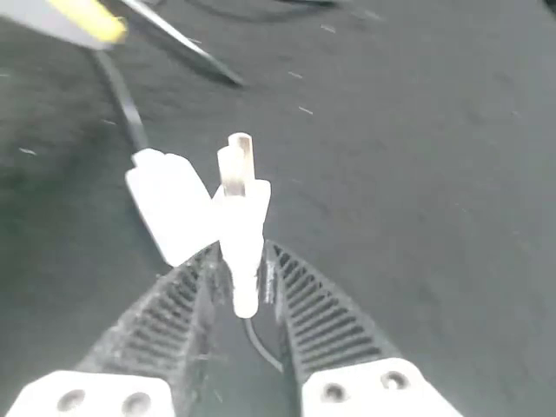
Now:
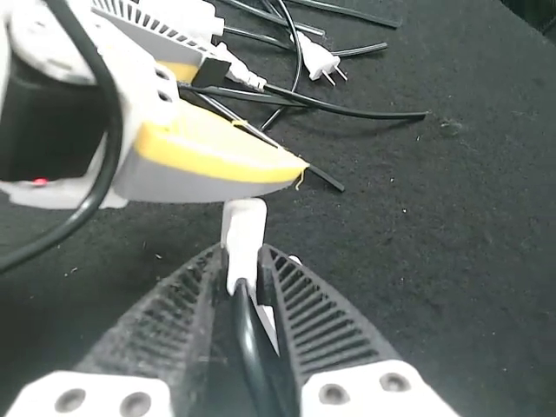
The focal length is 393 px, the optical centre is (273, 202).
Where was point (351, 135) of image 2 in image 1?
[253, 18]
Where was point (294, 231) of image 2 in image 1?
[184, 126]
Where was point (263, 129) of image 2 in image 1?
[150, 5]
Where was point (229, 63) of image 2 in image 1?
out of view
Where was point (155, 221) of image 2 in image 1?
[22, 112]
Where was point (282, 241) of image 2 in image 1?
[171, 137]
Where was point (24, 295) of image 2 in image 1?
out of view
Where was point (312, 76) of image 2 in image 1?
out of view
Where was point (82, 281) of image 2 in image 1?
out of view
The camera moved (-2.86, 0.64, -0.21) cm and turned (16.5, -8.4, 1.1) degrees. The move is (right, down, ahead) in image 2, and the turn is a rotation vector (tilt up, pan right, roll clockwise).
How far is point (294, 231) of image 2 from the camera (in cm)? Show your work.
In image 1: (184, 126)
Lens distortion: small
Corrected for the turn = (184, 126) rotated by (-16.5, 8.4, -1.1) degrees = (244, 242)
Parallax in x = 244 - 294 = -50 px
Pixels from centre = 244 - 273 = -29 px
Depth = (focal length * move right - pixels from centre * move ahead) / parallax = (393 * (-2.86) - (-29) * (-0.21)) / (-50) = (-1123.98 - 6.09) / (-50) = -1130.07 / (-50) = 22.6 cm
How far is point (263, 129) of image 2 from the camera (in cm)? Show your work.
In image 1: (150, 5)
Lens distortion: small
Corrected for the turn = (150, 5) rotated by (-16.5, 8.4, -1.1) degrees = (217, 137)
Parallax in x = 217 - 263 = -46 px
Pixels from centre = 217 - 273 = -56 px
Depth = (focal length * move right - pixels from centre * move ahead) / parallax = (393 * (-2.86) - (-56) * (-0.21)) / (-46) = (-1123.98 - 11.76) / (-46) = -1135.74 / (-46) = 24.7 cm
